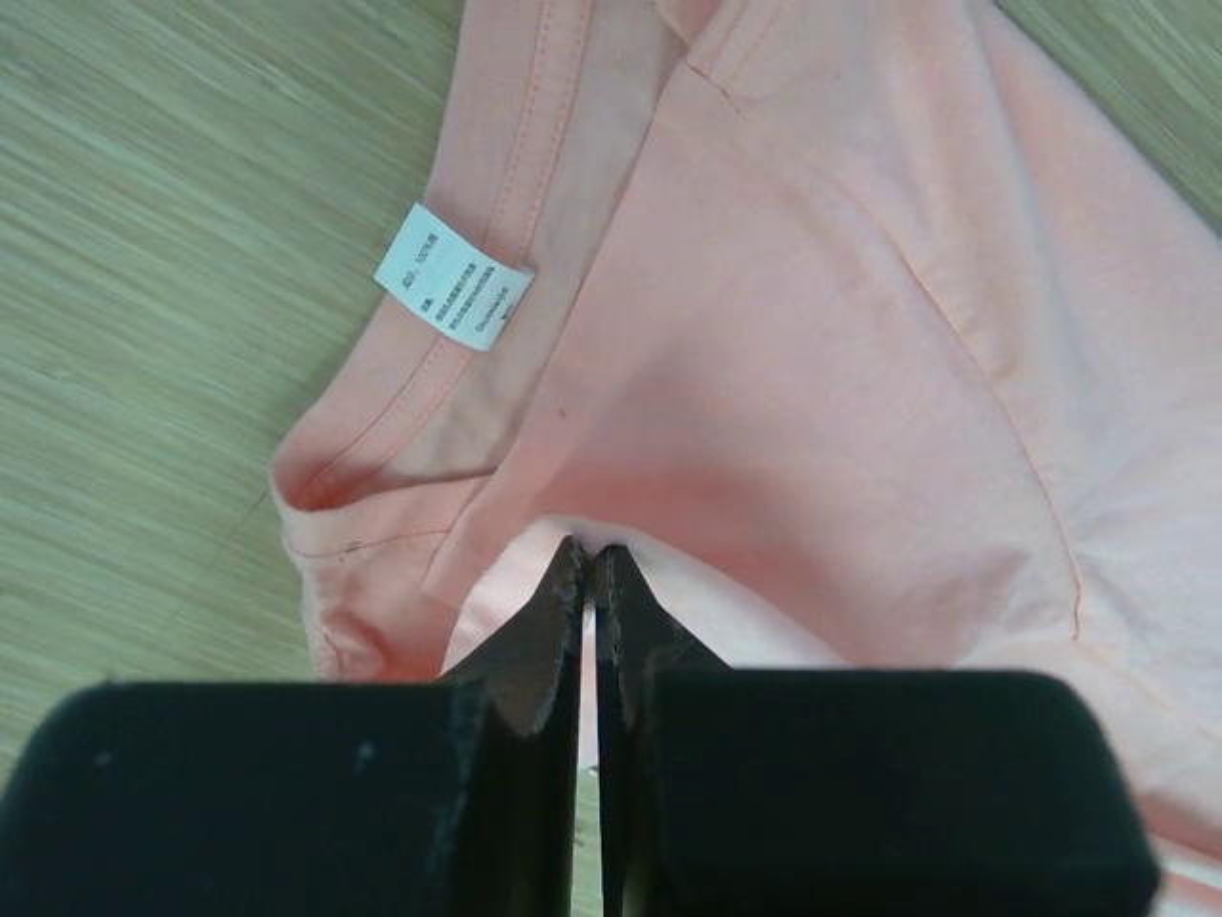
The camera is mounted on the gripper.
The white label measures 2 cm across.
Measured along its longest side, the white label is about 3 cm.
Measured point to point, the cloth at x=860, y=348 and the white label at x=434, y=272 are 12 cm apart.
